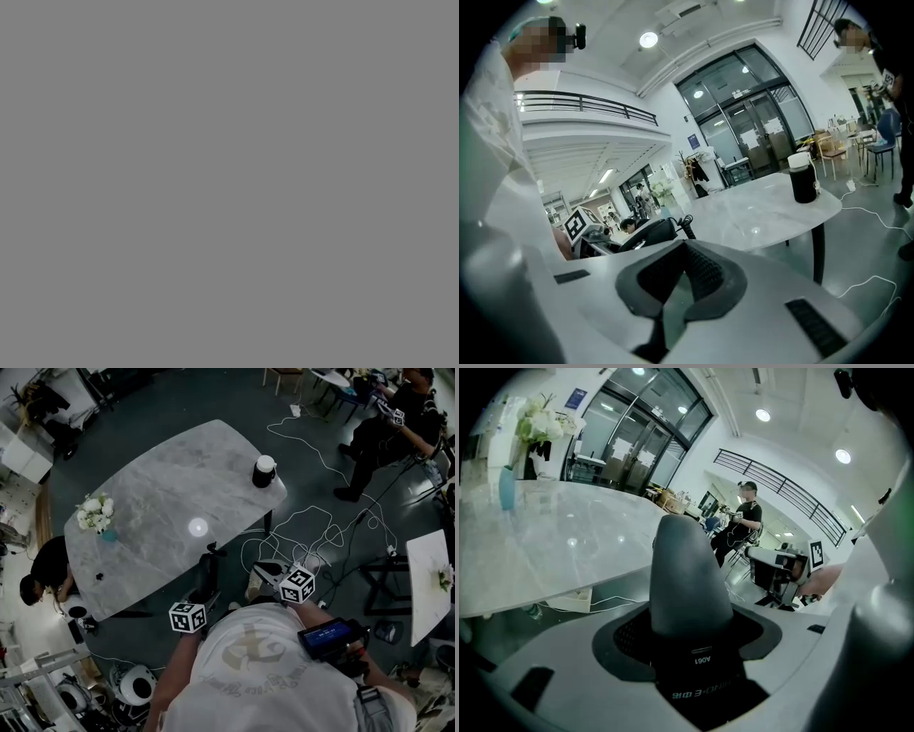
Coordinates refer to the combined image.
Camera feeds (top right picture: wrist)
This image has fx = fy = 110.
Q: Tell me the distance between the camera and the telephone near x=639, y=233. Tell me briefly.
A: Close to 0.7 ft.
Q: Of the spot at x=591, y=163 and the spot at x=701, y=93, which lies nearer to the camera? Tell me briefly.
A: The spot at x=591, y=163, I think.
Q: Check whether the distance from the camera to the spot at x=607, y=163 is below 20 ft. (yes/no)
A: Yes
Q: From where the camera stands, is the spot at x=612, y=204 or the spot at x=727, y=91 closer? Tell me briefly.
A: Closer: the spot at x=727, y=91
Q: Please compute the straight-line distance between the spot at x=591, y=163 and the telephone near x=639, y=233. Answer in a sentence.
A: I'd say 11.3 ft.
